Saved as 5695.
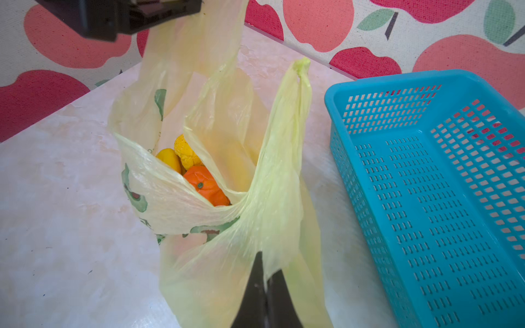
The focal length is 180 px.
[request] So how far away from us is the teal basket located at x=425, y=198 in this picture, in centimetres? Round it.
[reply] The depth is 30 centimeters.
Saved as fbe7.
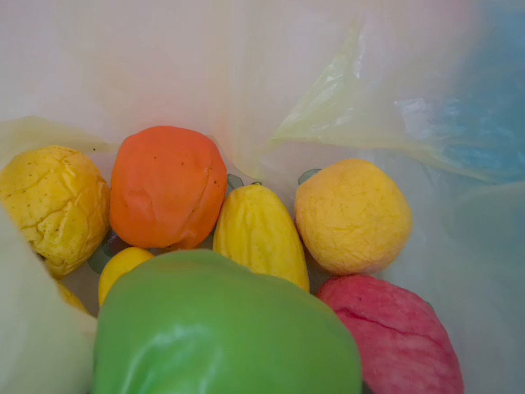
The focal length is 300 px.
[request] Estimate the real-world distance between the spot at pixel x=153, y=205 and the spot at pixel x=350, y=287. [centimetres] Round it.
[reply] They're about 10 centimeters apart.
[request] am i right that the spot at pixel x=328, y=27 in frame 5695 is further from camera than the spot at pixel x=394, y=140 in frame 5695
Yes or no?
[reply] yes
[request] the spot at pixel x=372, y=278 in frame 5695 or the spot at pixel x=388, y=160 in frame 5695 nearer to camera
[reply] The spot at pixel x=372, y=278 in frame 5695 is the nearer one.
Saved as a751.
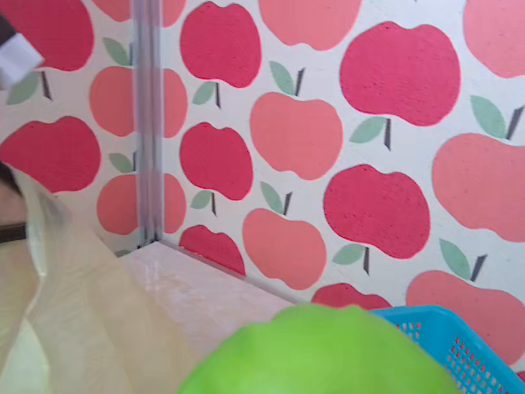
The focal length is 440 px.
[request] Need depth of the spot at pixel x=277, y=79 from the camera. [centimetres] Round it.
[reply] That's 75 centimeters.
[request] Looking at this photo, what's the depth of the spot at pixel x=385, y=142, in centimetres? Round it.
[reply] I'd say 66 centimeters.
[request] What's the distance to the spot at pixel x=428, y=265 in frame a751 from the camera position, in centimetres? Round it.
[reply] 66 centimeters, roughly.
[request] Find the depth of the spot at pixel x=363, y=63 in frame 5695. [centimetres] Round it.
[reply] Approximately 45 centimeters.
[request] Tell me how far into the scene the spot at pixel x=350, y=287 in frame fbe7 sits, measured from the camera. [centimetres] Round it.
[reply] I'd say 15 centimeters.
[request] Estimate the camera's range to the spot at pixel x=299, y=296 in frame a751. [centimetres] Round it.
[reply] Estimated at 82 centimeters.
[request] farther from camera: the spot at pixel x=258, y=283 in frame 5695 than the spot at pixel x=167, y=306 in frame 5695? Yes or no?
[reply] no
